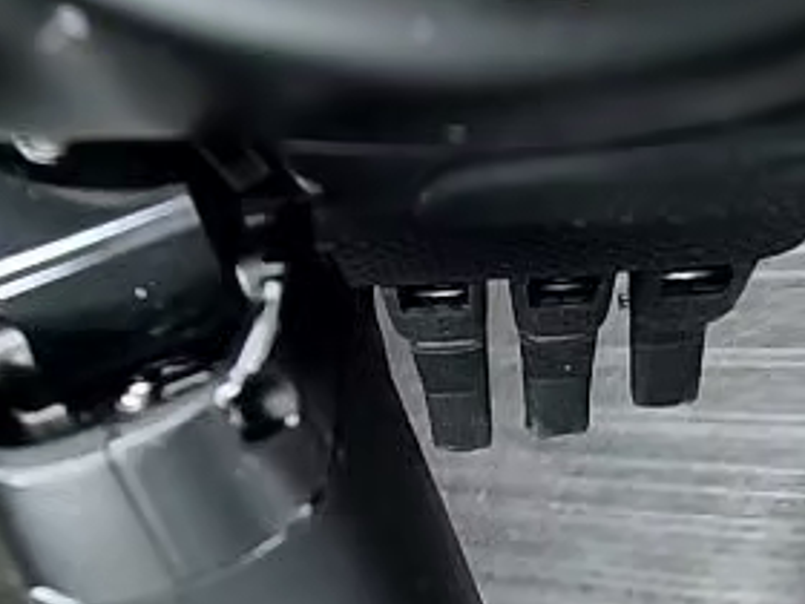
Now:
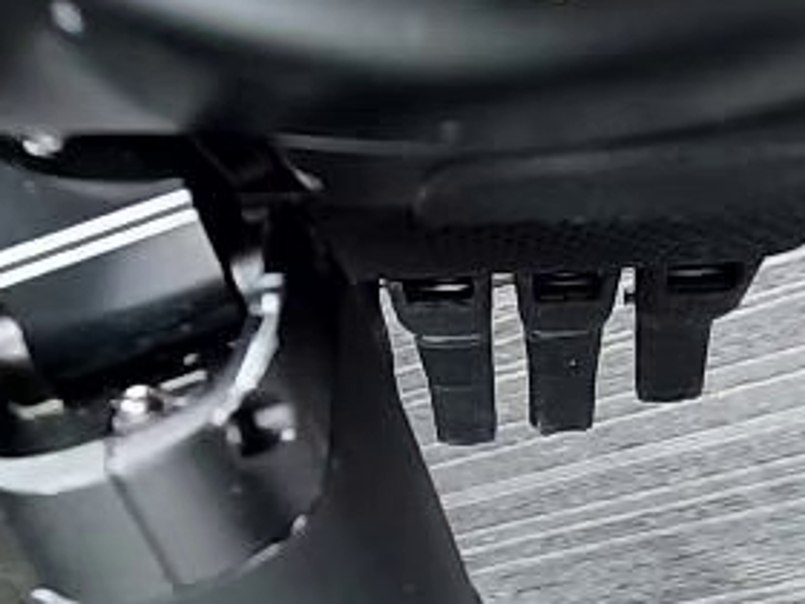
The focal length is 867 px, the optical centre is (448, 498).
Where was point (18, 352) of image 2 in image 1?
on the gripper
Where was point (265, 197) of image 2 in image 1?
on the gripper
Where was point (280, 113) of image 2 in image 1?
on the gripper
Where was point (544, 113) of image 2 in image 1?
on the gripper
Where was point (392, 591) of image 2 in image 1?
on the gripper
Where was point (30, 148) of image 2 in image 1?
on the gripper
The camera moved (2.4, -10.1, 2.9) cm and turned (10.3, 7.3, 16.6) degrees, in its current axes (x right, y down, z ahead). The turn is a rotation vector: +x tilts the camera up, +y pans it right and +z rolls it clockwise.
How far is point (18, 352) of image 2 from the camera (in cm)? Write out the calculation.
Same point in image 1: it moves with the camera, so can't triangulate
Depth by eye ≈ 6.8 cm
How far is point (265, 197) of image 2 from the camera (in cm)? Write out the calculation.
Same point in image 1: it moves with the camera, so can't triangulate
Depth by eye ≈ 6.7 cm
